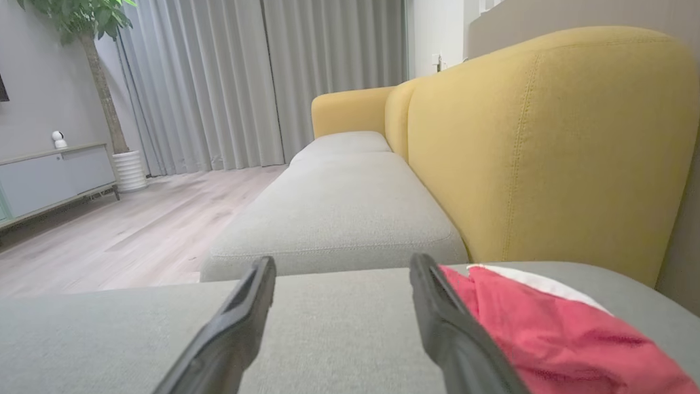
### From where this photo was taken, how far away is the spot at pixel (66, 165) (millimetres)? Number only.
2343

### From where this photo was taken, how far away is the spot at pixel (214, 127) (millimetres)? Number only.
3810

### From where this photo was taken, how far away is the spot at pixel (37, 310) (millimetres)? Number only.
433

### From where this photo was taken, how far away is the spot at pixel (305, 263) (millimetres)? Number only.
650

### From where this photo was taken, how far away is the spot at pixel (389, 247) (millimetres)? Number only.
653

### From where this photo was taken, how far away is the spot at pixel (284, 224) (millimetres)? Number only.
741

